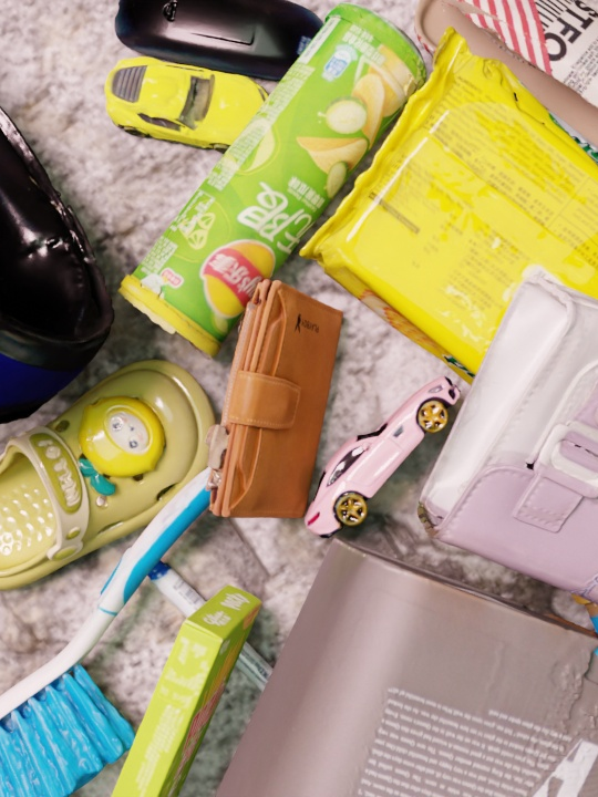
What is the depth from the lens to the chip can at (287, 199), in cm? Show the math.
Edges: (392, 24), (161, 327)
Physical span across the view ~ 22.7 cm
Span in the image = sqrt((392 - 161)**2 + (327 - 24)**2) = 381 px
Focal length ~ 1020 px
Depth = focal length * physical span / span in the image = 1020 * 22.7 / 381 = 60.8 cm
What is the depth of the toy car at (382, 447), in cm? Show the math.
Edges: (445, 377), (310, 531)
Physical span across the view ~ 12.2 cm
Span in the image = sqrt((445 - 310)**2 + (531 - 377)**2) = 205 px
Depth = focal length * physical span / span in the image = 1020 * 12.2 / 205 = 60.7 cm
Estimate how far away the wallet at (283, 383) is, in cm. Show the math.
Edges: (293, 287), (248, 517)
Physical span across the view ~ 13.5 cm
Span in the image = sqrt((293 - 248)**2 + (517 - 287)**2) = 234 px
Depth = focal length * physical span / span in the image = 1020 * 13.5 / 234 = 58.8 cm
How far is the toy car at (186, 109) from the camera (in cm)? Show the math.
Edges: (104, 85), (255, 114)
Physical span across the view ~ 9.5 cm
Span in the image = sqrt((255 - 104)**2 + (114 - 85)**2) = 154 px
Depth = focal length * physical span / span in the image = 1020 * 9.5 / 154 = 62.9 cm
